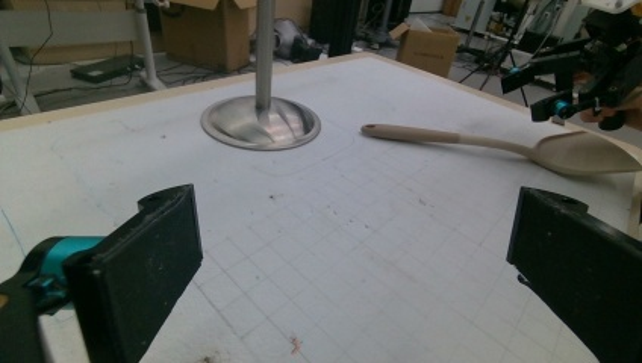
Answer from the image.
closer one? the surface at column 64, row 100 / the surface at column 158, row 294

surface at column 158, row 294

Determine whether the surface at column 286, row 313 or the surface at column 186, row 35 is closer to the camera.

surface at column 286, row 313

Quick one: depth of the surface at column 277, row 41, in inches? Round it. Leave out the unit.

95

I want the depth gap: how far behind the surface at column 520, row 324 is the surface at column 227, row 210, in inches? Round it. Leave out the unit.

2

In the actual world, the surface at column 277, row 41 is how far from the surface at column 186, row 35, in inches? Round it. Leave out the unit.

25

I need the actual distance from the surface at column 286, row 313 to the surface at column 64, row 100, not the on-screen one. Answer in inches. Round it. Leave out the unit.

80

